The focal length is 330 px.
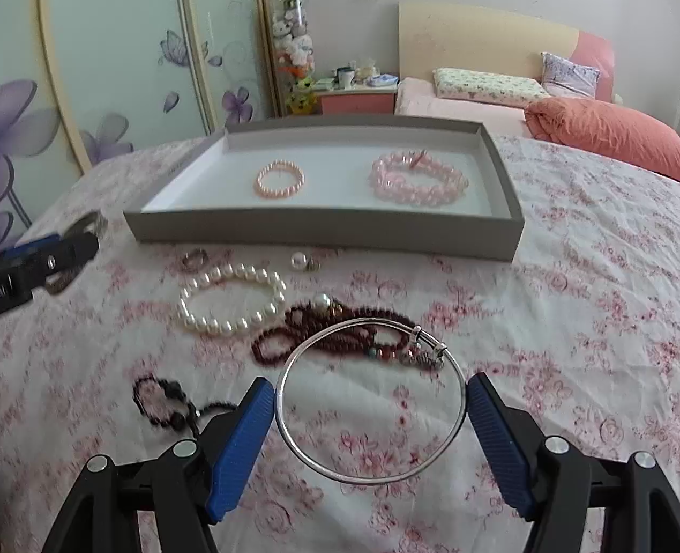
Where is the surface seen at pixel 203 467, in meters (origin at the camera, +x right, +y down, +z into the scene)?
(-0.036, 0.047, 0.069)

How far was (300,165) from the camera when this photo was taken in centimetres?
33.7

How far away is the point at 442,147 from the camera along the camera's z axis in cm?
34.2

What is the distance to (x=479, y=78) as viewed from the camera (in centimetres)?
152.1

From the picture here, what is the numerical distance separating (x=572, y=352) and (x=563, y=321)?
22 millimetres

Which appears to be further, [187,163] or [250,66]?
[250,66]

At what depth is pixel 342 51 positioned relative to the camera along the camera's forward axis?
1832 millimetres

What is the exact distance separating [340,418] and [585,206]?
0.965 feet

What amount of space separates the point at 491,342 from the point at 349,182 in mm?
197

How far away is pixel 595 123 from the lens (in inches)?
30.97

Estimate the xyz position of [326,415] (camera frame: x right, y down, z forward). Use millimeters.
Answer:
(-7, 65, 147)

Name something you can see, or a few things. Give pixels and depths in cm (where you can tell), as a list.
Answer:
- thin silver bangle (372, 403)
- pearl earring (301, 261): 21.7 cm

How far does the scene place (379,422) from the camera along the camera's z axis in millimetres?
141

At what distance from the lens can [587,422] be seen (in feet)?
0.390

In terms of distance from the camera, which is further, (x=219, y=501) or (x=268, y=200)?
(x=268, y=200)

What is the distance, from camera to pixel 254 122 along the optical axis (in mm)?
387

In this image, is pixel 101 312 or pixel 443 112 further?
pixel 443 112

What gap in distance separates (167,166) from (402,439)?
461 millimetres
